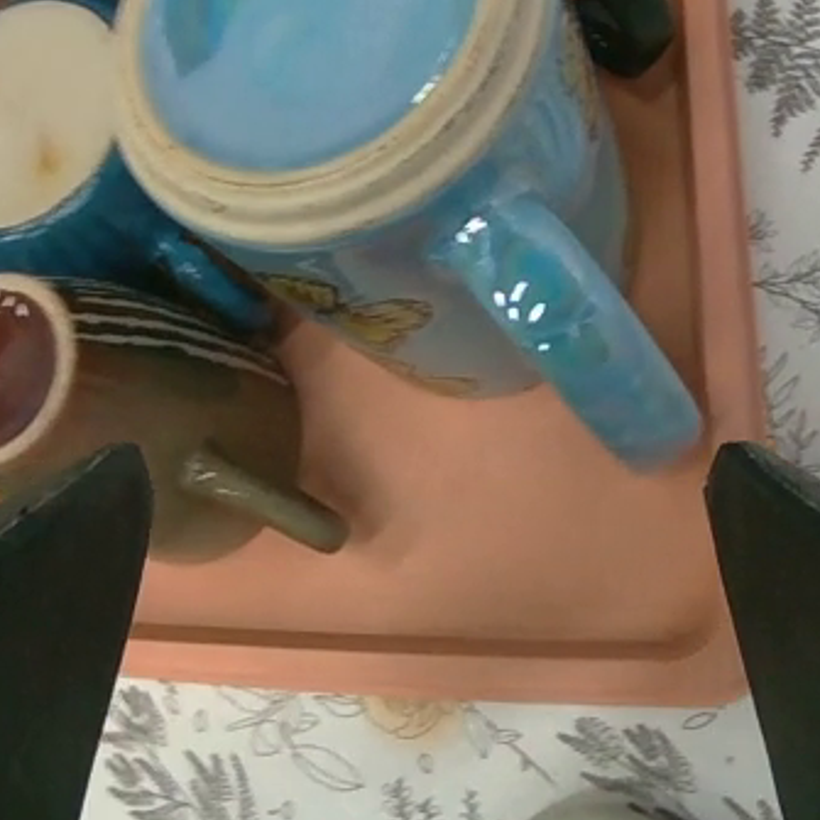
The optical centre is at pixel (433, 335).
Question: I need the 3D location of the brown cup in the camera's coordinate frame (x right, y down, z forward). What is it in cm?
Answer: (-7.3, 0.6, 21.2)

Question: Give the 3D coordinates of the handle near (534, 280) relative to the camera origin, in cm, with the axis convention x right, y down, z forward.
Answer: (1.7, -0.9, 17.7)

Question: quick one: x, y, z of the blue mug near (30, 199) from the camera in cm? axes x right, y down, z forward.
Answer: (-9.7, -3.3, 25.5)

